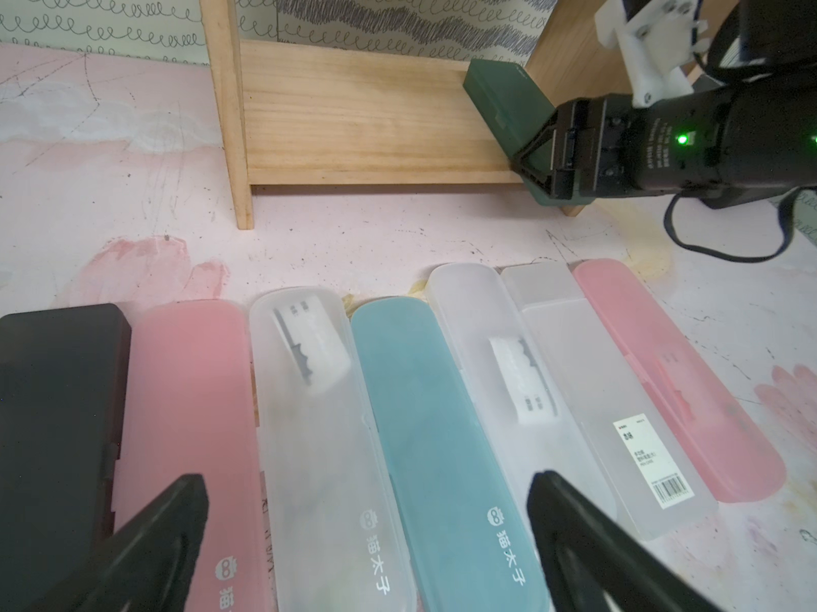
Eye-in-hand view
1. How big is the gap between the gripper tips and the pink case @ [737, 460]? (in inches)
14.1 inches.
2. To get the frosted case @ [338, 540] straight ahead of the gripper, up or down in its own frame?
Down.
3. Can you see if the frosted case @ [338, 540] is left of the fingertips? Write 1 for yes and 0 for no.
1
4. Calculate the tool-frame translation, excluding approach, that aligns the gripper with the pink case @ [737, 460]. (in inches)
Right 11.8 inches; down 5.8 inches.
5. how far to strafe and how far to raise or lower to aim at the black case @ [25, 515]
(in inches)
Left 6.9 inches; down 3.3 inches.
